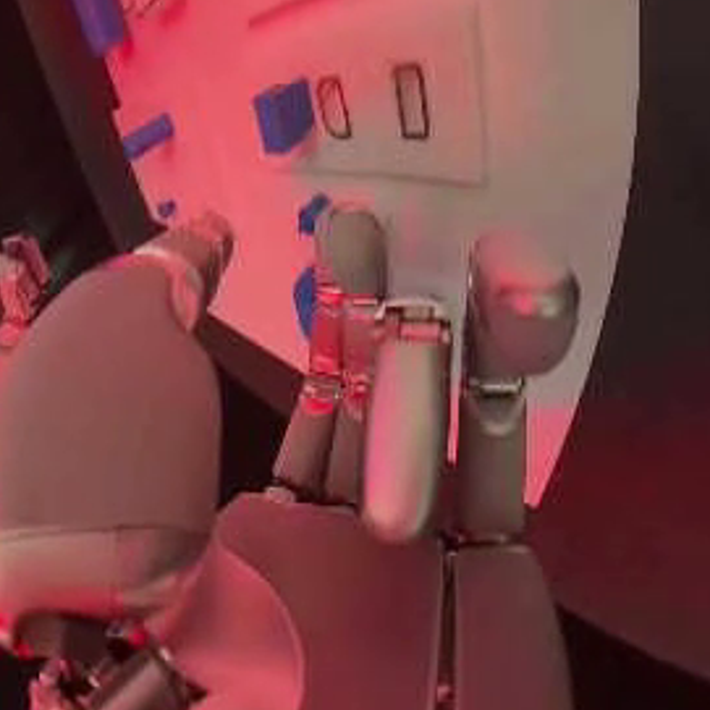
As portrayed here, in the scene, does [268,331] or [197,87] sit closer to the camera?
[197,87]

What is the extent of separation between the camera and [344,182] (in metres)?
0.170

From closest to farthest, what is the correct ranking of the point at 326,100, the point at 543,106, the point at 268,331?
the point at 543,106
the point at 326,100
the point at 268,331

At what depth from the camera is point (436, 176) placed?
134 mm

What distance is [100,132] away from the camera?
32.4 centimetres

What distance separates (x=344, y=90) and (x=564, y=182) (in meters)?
0.090

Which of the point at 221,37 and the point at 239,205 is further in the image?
the point at 239,205

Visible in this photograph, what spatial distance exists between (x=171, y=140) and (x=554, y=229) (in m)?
0.260

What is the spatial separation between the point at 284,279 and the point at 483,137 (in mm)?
168

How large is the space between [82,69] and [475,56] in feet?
1.395

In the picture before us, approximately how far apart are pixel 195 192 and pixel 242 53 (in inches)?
5.04

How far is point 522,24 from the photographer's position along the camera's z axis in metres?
0.089

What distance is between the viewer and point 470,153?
0.121 metres

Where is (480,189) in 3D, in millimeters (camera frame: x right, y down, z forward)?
(51, -49, 132)

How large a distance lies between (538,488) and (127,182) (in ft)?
1.552

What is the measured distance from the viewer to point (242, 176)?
211 millimetres

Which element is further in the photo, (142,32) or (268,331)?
(268,331)

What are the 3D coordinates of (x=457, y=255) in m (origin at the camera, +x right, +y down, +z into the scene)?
(0.047, -0.034, 0.157)

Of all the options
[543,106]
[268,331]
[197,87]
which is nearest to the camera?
[543,106]

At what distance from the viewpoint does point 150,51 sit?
18.5 cm

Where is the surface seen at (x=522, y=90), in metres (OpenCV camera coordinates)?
(0.060, -0.066, 0.102)

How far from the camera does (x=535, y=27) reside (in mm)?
88

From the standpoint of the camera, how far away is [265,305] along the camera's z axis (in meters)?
0.291
